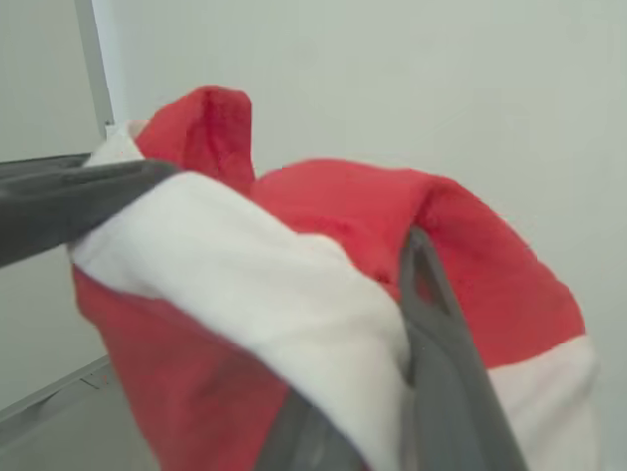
- camera depth of the point at (620, 220): 0.467 meters
- the point at (388, 54) → the point at (302, 17) length: 0.143 meters
- line length the point at (620, 220) to the point at (55, 64): 0.866 meters
- the point at (302, 17) z distance from camera: 0.661 meters
- the point at (388, 54) camera depth: 0.593 meters
- nearer the camera, the point at (55, 64) or the point at (325, 115): the point at (325, 115)
